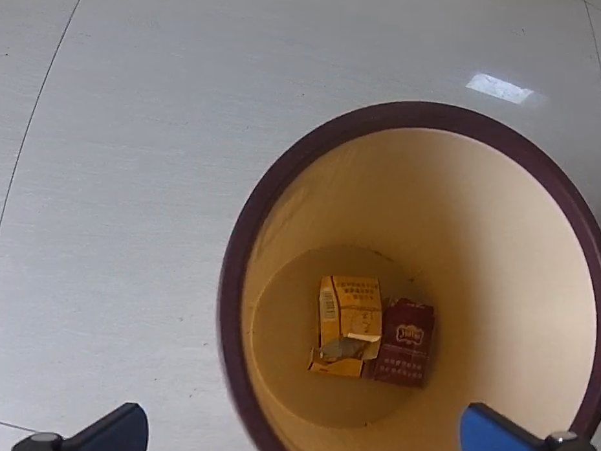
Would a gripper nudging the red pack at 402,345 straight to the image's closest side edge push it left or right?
Right
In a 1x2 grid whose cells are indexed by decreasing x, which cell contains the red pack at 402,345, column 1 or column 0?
Column 0
